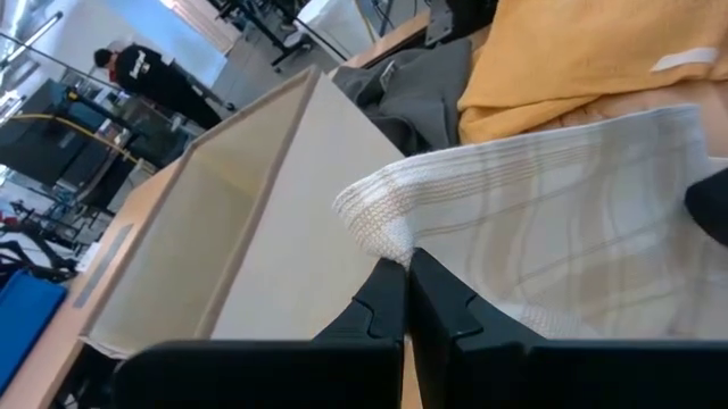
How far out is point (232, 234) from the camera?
21.45 inches

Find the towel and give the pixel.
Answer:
(569, 216)

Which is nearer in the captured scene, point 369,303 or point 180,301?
point 369,303

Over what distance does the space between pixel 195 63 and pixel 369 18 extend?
2650 millimetres

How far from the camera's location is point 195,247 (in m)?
0.496

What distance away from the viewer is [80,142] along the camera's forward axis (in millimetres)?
2471

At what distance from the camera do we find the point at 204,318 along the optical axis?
0.243 metres

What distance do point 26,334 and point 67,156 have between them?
4.133 ft

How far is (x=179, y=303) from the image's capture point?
45.5 centimetres

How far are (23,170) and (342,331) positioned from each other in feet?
10.403

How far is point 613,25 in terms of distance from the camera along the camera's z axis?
1.210ft

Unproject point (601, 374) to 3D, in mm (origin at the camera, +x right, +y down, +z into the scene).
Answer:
(22, 16, 34)

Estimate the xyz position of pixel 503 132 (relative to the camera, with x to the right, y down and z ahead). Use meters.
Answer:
(0.155, -0.086, 0.419)

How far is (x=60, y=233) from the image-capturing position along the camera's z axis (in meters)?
2.536

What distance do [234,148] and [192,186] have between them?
80 mm

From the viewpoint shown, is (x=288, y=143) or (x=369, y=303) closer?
(x=369, y=303)

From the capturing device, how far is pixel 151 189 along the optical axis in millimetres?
1824

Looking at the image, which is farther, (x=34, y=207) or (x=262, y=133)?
(x=34, y=207)
